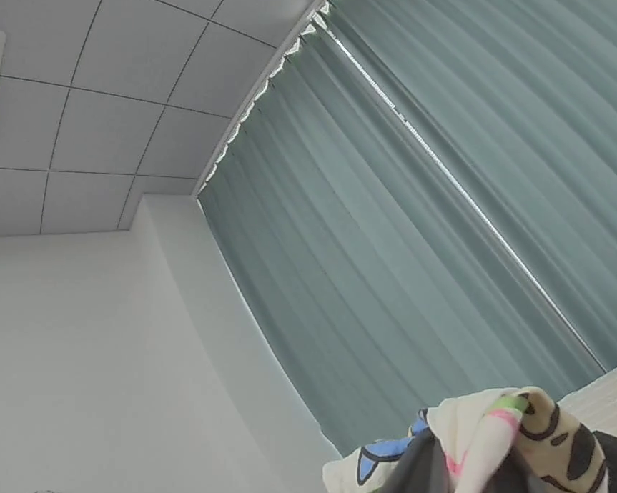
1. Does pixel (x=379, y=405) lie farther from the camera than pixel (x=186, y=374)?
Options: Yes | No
No
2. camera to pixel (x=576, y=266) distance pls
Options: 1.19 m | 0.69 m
1.19 m
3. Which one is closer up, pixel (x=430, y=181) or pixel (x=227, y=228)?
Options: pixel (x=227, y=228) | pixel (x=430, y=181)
pixel (x=430, y=181)
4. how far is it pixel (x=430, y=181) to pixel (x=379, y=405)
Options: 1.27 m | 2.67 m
1.27 m
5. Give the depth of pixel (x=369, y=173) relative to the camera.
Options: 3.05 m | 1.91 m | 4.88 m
1.91 m
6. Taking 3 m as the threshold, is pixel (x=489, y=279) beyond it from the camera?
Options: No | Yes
No
